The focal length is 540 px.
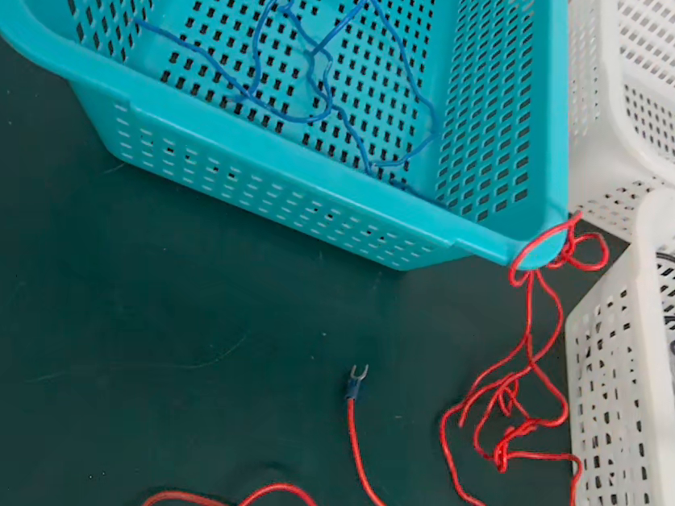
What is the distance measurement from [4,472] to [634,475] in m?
0.298

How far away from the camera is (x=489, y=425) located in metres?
0.325

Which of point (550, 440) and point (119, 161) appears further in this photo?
point (550, 440)

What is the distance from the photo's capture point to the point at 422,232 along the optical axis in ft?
0.762

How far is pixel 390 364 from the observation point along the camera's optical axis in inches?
12.51

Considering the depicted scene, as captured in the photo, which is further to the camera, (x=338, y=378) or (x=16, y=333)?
(x=338, y=378)

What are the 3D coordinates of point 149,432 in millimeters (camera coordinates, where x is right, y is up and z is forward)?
(-88, -80, 259)

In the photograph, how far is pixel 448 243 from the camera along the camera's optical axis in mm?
235

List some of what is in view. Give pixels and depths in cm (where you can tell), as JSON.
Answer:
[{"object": "blue cable", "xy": [338, 18]}, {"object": "knot", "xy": [502, 458], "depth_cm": 29.4}, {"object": "teal basket", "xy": [277, 151], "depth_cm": 22.2}]

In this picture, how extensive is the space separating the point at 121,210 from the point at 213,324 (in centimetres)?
7.5

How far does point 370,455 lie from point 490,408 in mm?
85

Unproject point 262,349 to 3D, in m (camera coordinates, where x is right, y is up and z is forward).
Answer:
(-0.039, -0.049, 0.295)

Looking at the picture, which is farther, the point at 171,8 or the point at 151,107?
the point at 171,8

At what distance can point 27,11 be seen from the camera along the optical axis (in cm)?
20.6

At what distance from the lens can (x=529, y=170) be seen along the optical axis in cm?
29.0

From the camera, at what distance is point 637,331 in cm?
26.6

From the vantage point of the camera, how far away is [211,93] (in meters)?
0.351

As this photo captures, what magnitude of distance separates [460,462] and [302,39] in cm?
28.4
